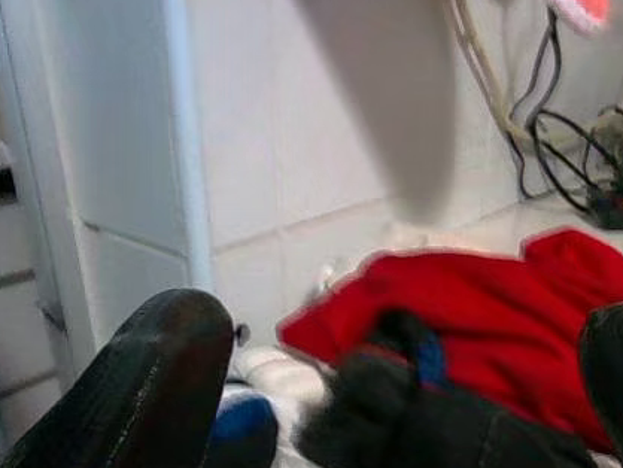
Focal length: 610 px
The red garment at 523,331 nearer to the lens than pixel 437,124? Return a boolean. true
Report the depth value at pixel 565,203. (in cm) Pixel 565,203 sits about 63.0 centimetres away.
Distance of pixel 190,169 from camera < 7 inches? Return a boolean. false
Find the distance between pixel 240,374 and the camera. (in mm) It's about 300 millimetres away.
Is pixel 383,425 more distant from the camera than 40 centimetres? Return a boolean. false
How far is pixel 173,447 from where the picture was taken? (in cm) Estimated at 7.5 centimetres.
